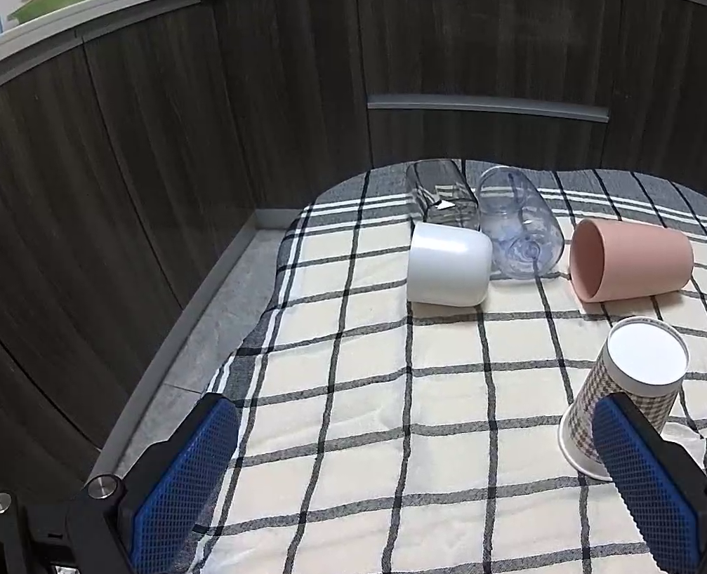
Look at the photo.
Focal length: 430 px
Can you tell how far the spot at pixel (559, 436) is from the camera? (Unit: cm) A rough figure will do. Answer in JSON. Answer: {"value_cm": 25}
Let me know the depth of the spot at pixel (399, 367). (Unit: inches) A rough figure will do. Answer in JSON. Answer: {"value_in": 13}
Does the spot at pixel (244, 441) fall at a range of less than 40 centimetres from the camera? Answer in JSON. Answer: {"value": true}
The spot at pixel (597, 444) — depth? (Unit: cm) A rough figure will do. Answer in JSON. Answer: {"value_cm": 9}
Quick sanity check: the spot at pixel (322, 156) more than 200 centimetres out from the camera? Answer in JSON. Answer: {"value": false}
